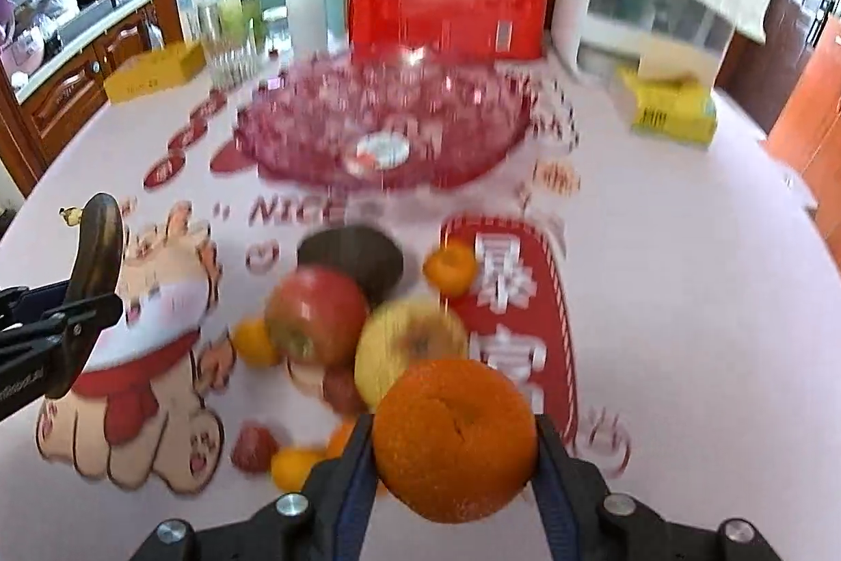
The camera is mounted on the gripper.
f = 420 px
Would the left-right distance between the orange @ x=454, y=429 and the red apple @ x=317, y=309 start shrinking if the orange @ x=454, y=429 rolled toward the left of the picture?
1: no
2: yes
2

If the red apple slid steadily rightward across the picture while the orange @ x=454, y=429 stayed put, would their side-to-side gap shrink at first?
1: no
2: yes
2

Using the usual image convention with the origin at the top-left corner, which has a greater row index: the red apple or the orange @ x=454, y=429?
1: the orange
2: the red apple
1

With two side-by-side cameras at this spot, which would have the bigger pixel offset between views: the red apple or the orange @ x=454, y=429?
1: the orange
2: the red apple
1

If you swept your gaze across the photo from one side edge to the other, which edge, right or left, should you start from to reach the yellow tissue box @ x=678, y=111 as late as possible?
1: left
2: right
1

